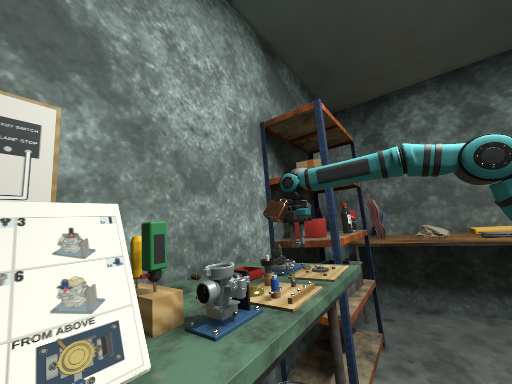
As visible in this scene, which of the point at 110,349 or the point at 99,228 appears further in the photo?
the point at 99,228

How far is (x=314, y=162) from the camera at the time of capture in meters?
1.662

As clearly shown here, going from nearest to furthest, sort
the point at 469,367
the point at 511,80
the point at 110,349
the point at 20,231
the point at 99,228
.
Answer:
the point at 110,349
the point at 20,231
the point at 99,228
the point at 469,367
the point at 511,80

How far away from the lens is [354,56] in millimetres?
2129

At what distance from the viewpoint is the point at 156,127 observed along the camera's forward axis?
3.063 ft

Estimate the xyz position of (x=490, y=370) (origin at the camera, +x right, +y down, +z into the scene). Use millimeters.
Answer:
(1543, 1174, 1447)

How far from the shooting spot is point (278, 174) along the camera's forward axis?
172.6cm

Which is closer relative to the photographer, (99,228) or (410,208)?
(99,228)

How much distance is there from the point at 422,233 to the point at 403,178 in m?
0.720

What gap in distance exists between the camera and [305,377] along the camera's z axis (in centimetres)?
137.5

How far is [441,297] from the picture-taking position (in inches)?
93.14

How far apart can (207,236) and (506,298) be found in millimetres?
2922

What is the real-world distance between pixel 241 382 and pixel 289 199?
58.3cm

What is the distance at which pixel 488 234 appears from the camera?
1.762 metres

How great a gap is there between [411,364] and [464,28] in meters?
2.753

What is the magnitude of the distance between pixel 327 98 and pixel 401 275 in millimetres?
2337

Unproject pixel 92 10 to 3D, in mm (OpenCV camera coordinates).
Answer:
(-594, -659, 798)

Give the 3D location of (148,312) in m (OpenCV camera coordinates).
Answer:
(-0.214, 0.240, 0.439)

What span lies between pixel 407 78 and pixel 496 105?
2.859 ft

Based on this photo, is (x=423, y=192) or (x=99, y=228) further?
(x=423, y=192)

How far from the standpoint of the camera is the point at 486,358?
1.565 meters

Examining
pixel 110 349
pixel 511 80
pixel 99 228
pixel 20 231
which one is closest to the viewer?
pixel 110 349

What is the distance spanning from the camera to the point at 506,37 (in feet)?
6.698
